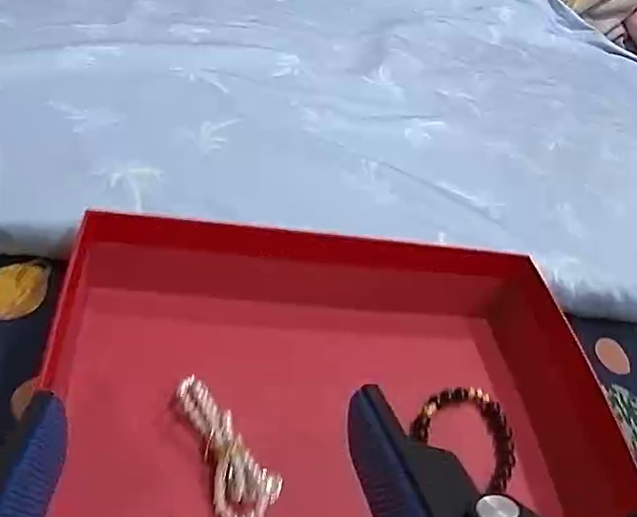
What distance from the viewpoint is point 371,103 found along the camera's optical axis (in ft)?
1.516

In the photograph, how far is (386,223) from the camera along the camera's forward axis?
340 mm

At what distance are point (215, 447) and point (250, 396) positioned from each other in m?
0.041

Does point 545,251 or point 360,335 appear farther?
point 545,251

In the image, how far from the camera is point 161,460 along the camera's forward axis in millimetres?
221

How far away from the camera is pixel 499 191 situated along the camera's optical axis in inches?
15.90

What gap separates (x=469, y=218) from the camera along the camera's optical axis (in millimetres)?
365

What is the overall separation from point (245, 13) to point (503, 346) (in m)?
0.440

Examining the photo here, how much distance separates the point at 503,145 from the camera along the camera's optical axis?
0.475 m

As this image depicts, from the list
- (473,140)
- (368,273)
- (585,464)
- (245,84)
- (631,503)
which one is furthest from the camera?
(473,140)

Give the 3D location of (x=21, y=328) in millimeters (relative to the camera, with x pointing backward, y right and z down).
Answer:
(-251, -139, 35)

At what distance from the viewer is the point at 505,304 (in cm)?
32.8

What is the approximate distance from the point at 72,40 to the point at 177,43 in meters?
0.089

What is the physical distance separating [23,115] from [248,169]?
0.145 m

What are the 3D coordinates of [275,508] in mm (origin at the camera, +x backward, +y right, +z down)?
(-218, -14, 99)

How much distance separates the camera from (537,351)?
0.297m

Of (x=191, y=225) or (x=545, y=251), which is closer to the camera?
(x=191, y=225)

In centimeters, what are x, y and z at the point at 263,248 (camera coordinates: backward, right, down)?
(-28.2, -2.6, -0.5)

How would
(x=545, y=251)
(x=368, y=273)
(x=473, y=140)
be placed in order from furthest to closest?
(x=473, y=140) → (x=545, y=251) → (x=368, y=273)

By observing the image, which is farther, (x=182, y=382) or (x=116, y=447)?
(x=182, y=382)

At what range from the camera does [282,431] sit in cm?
24.8

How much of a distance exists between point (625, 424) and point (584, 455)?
0.266 ft

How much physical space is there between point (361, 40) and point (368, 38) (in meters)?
0.015
